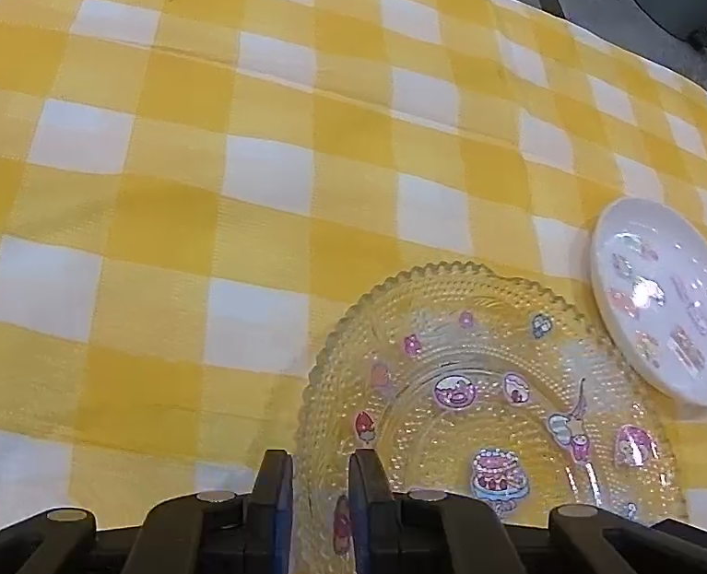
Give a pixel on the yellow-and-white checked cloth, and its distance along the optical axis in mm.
[51, 205], 183 millimeters

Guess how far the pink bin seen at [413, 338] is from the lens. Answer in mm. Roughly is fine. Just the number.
Not in this picture

